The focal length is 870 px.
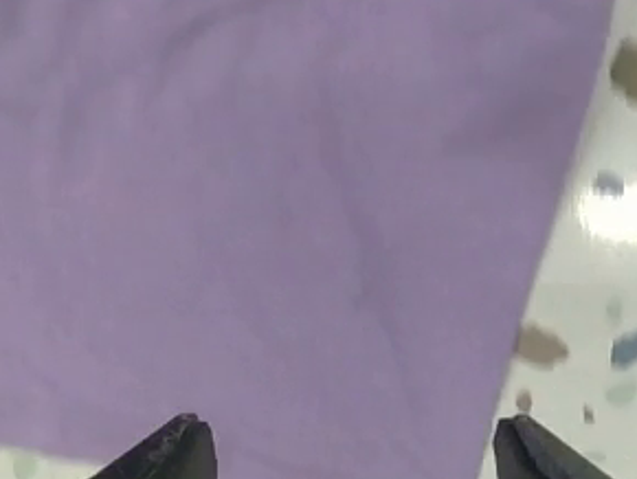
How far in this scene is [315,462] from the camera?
0.281 m

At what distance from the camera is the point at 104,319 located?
28.1cm

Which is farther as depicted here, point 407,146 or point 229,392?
point 229,392

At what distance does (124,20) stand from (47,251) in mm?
76

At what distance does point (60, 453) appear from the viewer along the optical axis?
29.7 centimetres

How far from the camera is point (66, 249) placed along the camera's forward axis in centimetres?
27.6

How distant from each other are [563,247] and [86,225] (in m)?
0.145

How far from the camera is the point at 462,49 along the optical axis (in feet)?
0.785

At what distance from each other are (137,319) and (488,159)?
0.397 ft

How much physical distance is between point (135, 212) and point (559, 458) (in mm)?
181

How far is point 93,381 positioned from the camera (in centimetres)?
28.7

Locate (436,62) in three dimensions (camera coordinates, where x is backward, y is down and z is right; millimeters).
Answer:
(-241, -48, 32)

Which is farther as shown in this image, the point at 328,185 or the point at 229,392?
the point at 229,392

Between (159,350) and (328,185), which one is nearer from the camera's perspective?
(328,185)

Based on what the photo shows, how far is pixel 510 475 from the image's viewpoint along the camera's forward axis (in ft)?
0.454

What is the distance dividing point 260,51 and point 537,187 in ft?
0.284

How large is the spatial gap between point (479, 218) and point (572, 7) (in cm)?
6.1

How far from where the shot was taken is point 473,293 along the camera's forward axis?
0.257 metres

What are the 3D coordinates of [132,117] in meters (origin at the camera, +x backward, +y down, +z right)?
(-0.261, -0.035, -0.054)

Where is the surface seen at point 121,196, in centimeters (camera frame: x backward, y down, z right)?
(-26.8, -1.2, -5.9)

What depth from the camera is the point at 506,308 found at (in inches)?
10.10
